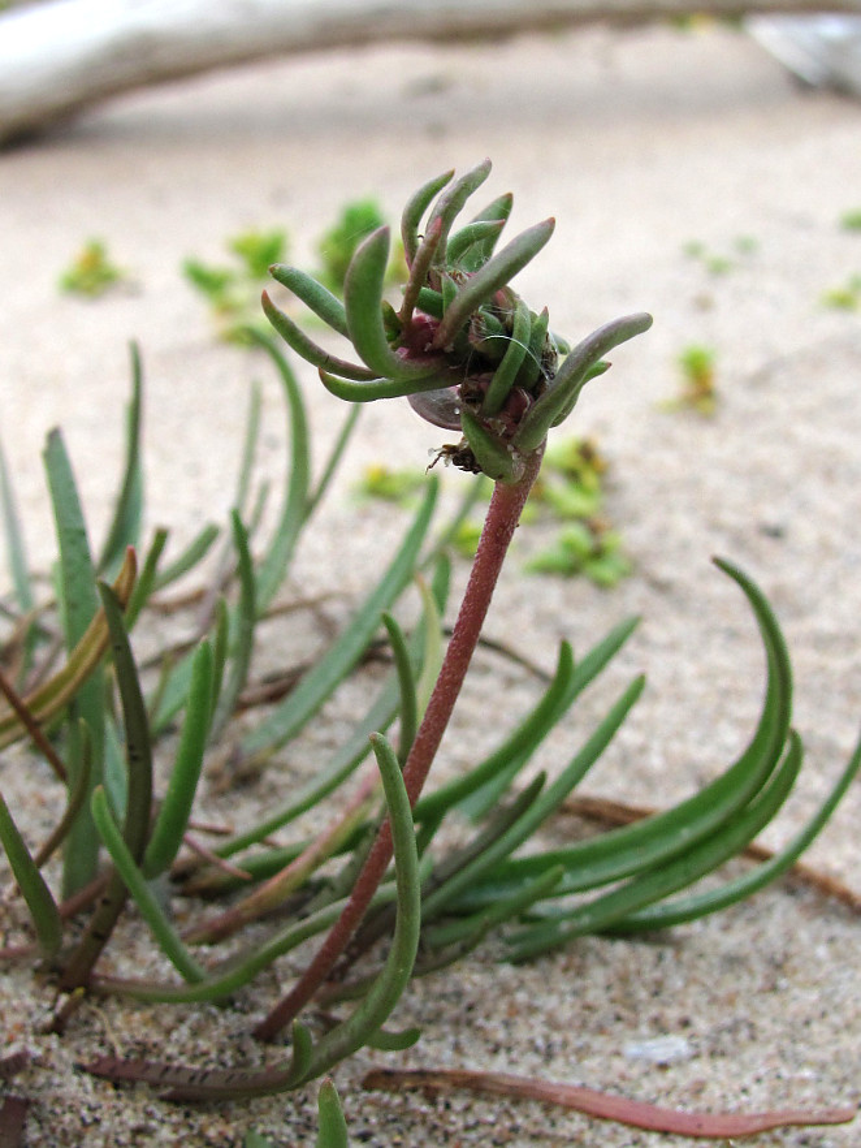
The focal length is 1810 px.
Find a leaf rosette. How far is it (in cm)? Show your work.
Pixel: (453, 329)
Edge pixels: (276, 264), (575, 402)
Span in pixels = sqrt((575 - 276)^2 + (402 - 264)^2) = 329 px
True span: about 2.7 cm
Distance from the camera = focal length * true span / span in pixels = 1810 * 2.7 / 329 = 14.9 cm
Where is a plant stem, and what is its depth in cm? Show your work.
Pixel: (425, 737)
Edge pixels: (269, 1039), (540, 451)
Span in pixels = sqrt((540 - 269)^2 + (1039 - 451)^2) = 647 px
True span: about 6.0 cm
Distance from the camera = focal length * true span / span in pixels = 1810 * 6.0 / 647 = 16.8 cm
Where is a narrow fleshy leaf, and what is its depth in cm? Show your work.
Pixel: (74, 629)
Edge pixels: (55, 430), (86, 883)
Span in pixels = sqrt((86 - 55)^2 + (883 - 430)^2) = 454 px
True span: about 5.2 cm
Distance from the camera = focal length * true span / span in pixels = 1810 * 5.2 / 454 = 20.7 cm
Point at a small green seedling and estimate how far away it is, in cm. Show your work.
Pixel: (237, 281)
Edge pixels: (219, 336), (263, 232)
Span in pixels = sqrt((263 - 219)^2 + (336 - 232)^2) = 113 px
True span: about 2.5 cm
Distance from the camera = focal length * true span / span in pixels = 1810 * 2.5 / 113 = 40.0 cm
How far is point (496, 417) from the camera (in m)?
0.15
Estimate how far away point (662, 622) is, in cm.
30.3
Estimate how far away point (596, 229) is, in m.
0.49
